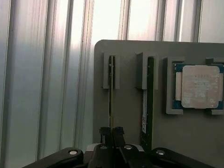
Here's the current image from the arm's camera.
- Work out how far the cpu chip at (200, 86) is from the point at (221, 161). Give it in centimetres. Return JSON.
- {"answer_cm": 8.9}
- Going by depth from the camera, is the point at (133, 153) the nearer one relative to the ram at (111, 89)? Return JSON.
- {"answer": true}
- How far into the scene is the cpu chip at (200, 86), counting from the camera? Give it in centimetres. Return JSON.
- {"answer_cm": 18.7}
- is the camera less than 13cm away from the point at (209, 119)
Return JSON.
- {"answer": false}
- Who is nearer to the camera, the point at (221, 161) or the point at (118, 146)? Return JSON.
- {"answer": "point at (118, 146)"}
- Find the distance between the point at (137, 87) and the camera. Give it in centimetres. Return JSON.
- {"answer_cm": 18.8}
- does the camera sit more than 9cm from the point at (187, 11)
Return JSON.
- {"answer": true}
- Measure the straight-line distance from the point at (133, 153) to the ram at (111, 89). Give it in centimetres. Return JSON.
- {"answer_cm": 7.9}
